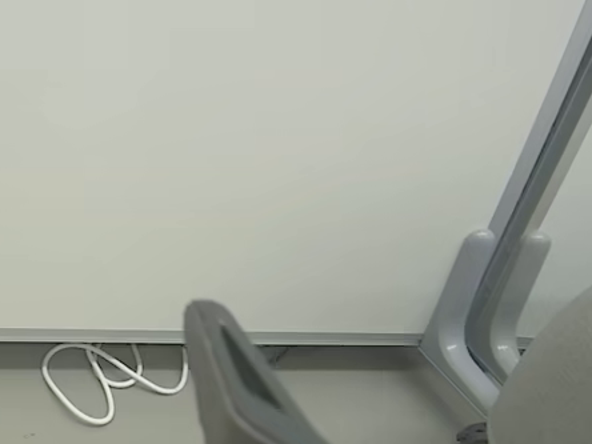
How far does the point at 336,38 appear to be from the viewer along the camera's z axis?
72.0 cm

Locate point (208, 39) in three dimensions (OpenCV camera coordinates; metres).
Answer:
(-0.085, -0.183, 0.669)

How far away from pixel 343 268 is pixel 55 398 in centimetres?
39.5

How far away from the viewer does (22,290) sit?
71.5 centimetres

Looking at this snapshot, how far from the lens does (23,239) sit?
2.258ft

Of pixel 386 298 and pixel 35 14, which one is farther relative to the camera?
pixel 386 298

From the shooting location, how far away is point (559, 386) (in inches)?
26.03

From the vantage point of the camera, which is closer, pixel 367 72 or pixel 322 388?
pixel 367 72

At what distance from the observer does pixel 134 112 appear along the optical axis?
0.673 metres

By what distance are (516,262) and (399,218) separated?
18.7 centimetres

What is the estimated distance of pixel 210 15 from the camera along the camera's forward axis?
659 millimetres

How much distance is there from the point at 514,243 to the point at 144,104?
519 mm

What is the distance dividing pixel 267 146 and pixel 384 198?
168 millimetres

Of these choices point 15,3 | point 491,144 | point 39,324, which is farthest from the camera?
point 491,144

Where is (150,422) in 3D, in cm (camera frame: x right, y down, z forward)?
(-16.8, 24.4, 76.6)

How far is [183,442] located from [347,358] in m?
0.316

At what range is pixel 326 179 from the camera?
2.610ft

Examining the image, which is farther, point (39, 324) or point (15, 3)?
point (39, 324)

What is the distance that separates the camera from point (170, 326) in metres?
0.809

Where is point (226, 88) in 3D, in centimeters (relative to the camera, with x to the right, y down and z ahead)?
(-7.1, -13.9, 70.0)

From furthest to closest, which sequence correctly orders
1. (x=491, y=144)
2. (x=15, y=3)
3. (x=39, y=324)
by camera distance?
(x=491, y=144), (x=39, y=324), (x=15, y=3)

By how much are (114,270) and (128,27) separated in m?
0.278

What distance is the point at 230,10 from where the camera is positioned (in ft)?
2.180
